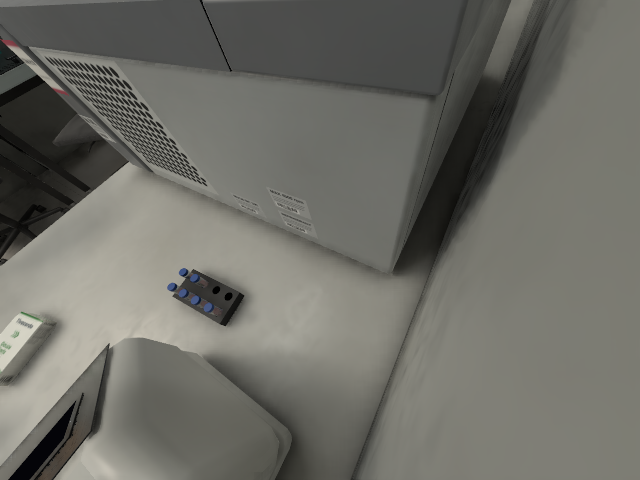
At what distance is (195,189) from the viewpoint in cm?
53.4

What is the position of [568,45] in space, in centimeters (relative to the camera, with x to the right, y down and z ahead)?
(14.5, -11.3, 13.6)

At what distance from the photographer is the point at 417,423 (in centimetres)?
12.0

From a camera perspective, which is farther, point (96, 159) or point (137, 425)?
point (96, 159)

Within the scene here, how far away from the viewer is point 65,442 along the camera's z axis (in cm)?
14.7

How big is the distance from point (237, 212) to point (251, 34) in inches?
15.07

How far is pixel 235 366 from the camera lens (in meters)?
0.350

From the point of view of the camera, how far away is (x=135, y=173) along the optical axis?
0.647 metres

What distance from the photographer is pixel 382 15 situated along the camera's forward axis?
0.117 meters

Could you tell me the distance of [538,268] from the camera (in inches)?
2.66

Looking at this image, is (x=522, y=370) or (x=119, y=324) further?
(x=119, y=324)

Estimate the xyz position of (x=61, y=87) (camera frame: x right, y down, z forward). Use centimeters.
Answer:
(-47.7, -28.1, 43.0)

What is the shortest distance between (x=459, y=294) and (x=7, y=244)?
273.8 cm

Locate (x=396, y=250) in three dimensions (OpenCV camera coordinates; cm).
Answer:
(10.0, 1.4, 30.4)

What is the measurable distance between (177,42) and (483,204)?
0.293 metres

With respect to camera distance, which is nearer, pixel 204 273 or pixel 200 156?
pixel 200 156

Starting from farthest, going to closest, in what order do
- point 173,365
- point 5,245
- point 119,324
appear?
point 5,245 → point 119,324 → point 173,365

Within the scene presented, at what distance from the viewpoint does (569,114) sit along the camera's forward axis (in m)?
0.092

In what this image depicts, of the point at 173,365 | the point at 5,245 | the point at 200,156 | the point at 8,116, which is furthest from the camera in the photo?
the point at 8,116

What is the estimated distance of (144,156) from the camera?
529mm

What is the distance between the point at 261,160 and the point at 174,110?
0.133 metres

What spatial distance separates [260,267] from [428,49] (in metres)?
0.383

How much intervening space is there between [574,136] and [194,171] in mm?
495
